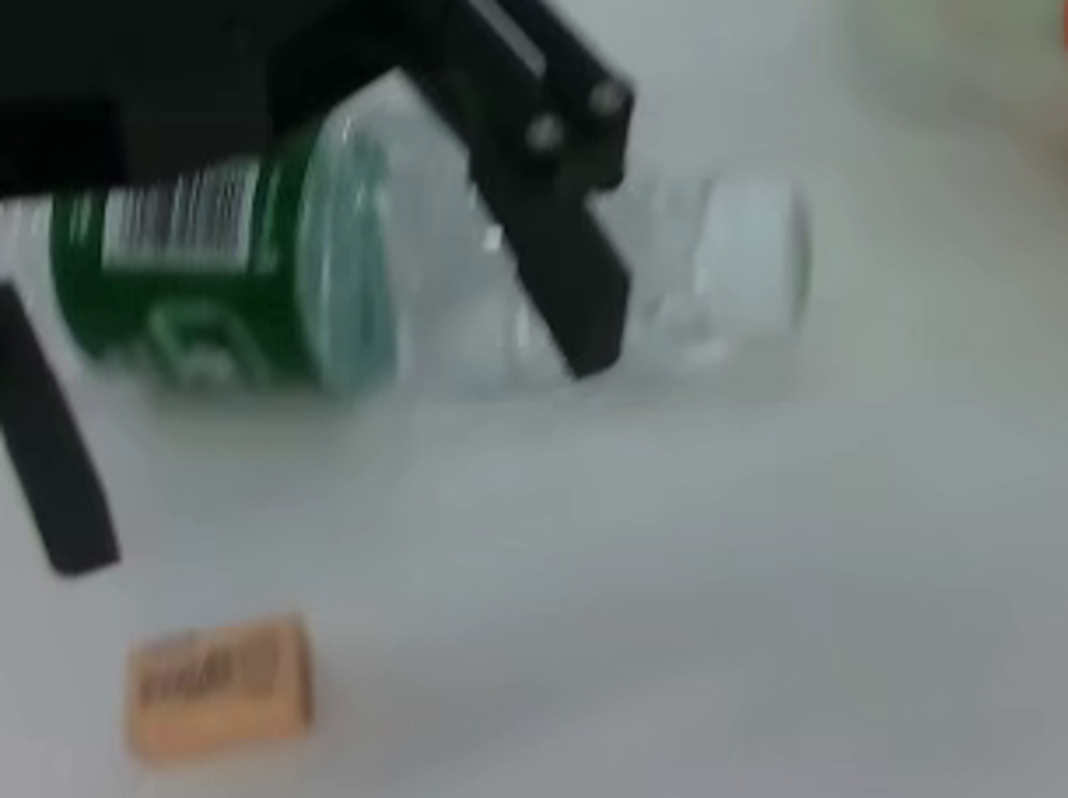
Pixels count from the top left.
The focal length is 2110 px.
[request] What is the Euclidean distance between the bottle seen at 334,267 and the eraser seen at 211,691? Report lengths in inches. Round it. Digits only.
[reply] 3
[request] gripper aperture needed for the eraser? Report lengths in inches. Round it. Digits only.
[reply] 1
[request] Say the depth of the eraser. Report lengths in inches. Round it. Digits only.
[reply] 15
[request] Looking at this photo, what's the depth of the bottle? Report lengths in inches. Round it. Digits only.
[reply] 17
